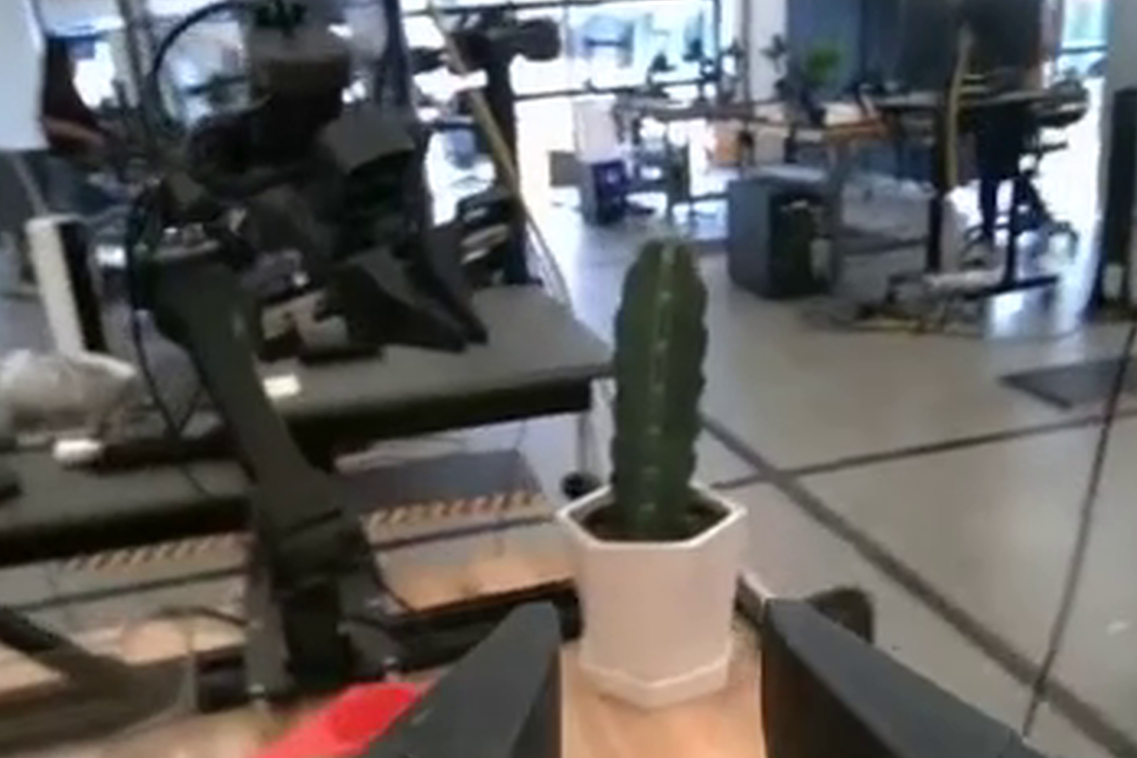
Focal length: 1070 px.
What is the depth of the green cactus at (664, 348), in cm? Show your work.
Physical size ≈ 22.8 cm
Edge pixels: (645, 541), (675, 238)
Size in the image = √((675 − 645)² + (541 − 238)²) = 304 px
Depth = focal length × physical size ÷ size in the image = 1070 × 22.8 ÷ 304 = 80.2 cm
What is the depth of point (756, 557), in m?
2.84
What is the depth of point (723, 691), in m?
0.85
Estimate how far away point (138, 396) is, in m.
1.38
